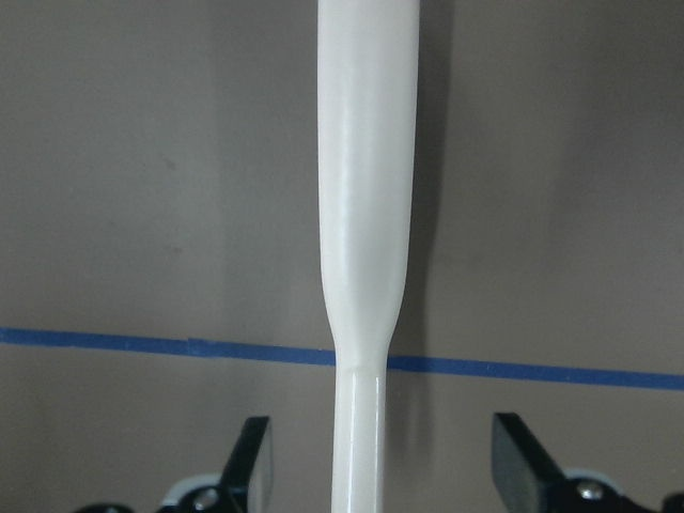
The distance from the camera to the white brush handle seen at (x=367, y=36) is 180 mm.
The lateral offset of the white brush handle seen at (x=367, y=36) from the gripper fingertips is 4 mm to the left.
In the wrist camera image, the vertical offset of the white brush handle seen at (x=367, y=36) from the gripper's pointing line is 137 mm up.
